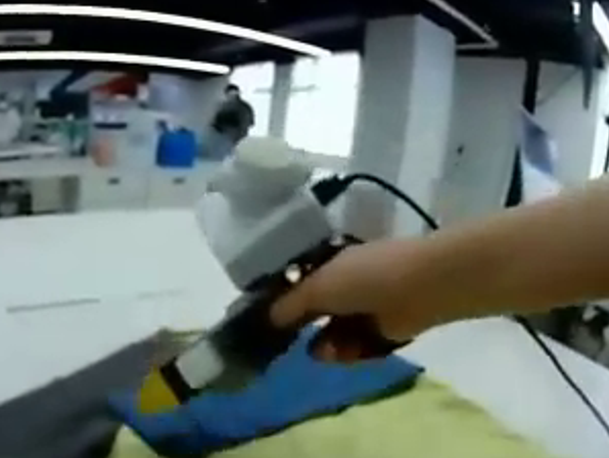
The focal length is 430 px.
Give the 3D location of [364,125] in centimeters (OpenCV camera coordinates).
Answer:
(67.4, -114.4, 467.2)

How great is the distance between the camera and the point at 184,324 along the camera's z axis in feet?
1.617

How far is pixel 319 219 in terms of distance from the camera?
23.7 centimetres

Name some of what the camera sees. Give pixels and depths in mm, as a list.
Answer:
- dark grey sleeve (29,436): 243 mm

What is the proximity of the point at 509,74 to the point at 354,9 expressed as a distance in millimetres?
1881

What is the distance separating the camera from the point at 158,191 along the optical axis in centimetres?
248.6

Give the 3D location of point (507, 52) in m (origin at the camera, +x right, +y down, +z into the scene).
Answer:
(2.411, -2.156, 4.421)

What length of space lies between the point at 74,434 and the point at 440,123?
478.0 cm

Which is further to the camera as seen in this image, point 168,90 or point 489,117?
point 168,90

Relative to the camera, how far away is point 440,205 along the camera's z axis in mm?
4688

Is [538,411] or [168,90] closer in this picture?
[538,411]

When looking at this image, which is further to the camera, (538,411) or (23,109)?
(23,109)

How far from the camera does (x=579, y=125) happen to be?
12.729 ft

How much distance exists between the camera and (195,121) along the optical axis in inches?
245.27

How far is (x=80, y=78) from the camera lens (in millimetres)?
5340

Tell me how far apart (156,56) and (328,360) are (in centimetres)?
661.1

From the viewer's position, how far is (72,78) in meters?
5.312

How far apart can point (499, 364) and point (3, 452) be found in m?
0.555
